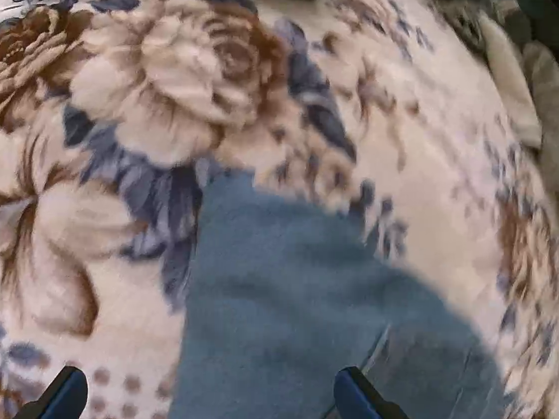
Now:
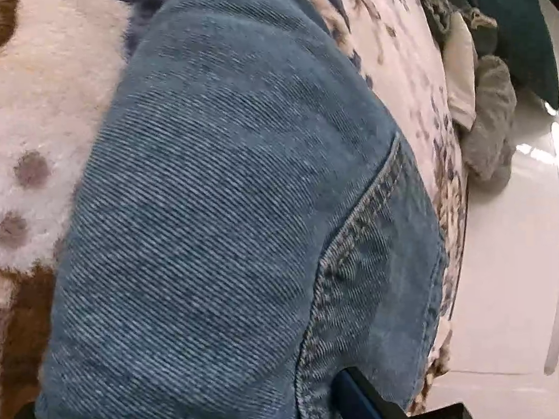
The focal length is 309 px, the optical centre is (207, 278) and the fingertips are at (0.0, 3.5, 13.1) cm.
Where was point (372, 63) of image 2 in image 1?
[391, 175]
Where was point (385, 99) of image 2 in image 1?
[413, 209]
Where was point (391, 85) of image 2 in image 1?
[422, 179]
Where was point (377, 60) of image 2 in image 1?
[397, 167]
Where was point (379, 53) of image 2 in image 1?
[399, 155]
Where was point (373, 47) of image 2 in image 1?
[391, 152]
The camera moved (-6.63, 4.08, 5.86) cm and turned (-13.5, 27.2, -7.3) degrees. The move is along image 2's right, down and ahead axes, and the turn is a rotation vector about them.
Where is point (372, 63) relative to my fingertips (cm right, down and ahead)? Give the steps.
Match in image 1: (391, 175)
Lens distortion: too large to triangulate
Depth by eye ≈ 15.9 cm
Right of the camera ≈ 12.0 cm
Down from the camera ≈ -15.5 cm
From the fingertips = (right, down, depth) - fingertips = (12.0, -15.5, 15.9) - (0.0, 3.5, 13.1) = (12.0, -19.0, 2.8) cm
Would closing now pinch that exact spot? no
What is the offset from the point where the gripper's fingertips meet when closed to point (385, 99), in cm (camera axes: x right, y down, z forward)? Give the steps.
Match in image 1: (413, 209)
Lens distortion: too large to triangulate
Depth by eye ≈ 17.4 cm
Right of the camera ≈ 13.4 cm
Down from the camera ≈ -13.4 cm
From the fingertips = (right, down, depth) - fingertips = (13.4, -13.4, 17.4) - (0.0, 3.5, 13.1) = (13.4, -16.9, 4.3) cm
Would closing now pinch that exact spot? no
